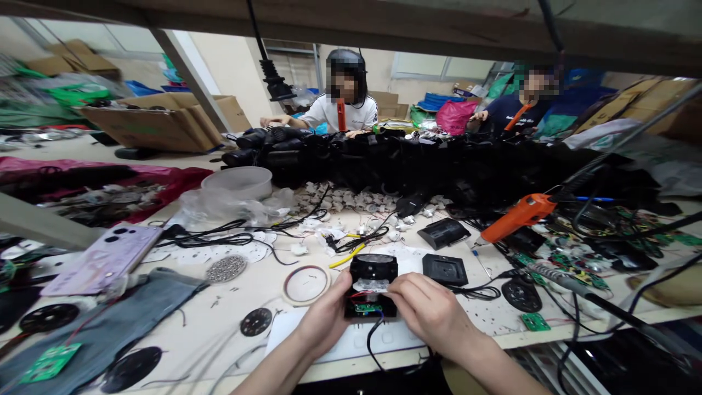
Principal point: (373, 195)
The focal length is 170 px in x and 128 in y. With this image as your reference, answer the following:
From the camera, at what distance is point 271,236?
0.432 meters

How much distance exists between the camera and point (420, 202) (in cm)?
48.9

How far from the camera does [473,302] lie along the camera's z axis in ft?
1.132

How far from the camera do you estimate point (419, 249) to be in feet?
1.430

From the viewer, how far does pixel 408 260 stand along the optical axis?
0.408 metres

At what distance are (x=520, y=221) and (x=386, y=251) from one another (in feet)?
0.920

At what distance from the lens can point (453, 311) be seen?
19.7 centimetres

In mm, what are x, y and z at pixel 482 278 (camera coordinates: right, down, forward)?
(242, 245, 386)

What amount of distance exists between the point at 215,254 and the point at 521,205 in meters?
0.623

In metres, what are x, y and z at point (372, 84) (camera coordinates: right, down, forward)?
(-0.017, -2.157, 2.542)

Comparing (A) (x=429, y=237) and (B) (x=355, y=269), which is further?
(A) (x=429, y=237)

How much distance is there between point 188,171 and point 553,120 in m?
3.516

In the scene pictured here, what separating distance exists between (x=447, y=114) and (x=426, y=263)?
95.77 inches

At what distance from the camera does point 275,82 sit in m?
0.169

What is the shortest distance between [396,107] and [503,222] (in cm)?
296.3

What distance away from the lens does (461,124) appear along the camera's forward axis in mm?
2204

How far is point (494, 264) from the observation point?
418 mm

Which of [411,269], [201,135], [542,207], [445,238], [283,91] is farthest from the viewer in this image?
[201,135]

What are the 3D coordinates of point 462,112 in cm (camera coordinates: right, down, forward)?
(104.5, -130.9, 205.0)

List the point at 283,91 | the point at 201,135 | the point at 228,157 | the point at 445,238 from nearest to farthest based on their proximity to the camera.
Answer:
the point at 283,91 < the point at 445,238 < the point at 228,157 < the point at 201,135

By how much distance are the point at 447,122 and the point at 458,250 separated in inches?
92.02

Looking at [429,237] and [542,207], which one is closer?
[542,207]

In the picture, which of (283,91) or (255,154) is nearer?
(283,91)
